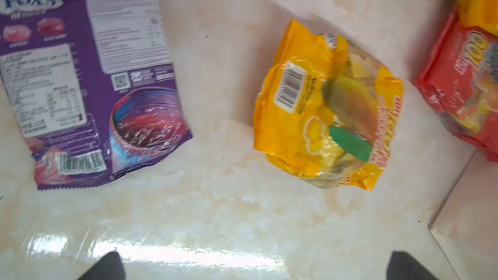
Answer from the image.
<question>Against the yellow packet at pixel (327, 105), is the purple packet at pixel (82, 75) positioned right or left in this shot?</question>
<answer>left</answer>
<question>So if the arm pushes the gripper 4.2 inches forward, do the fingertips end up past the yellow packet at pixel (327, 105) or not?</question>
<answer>nope</answer>
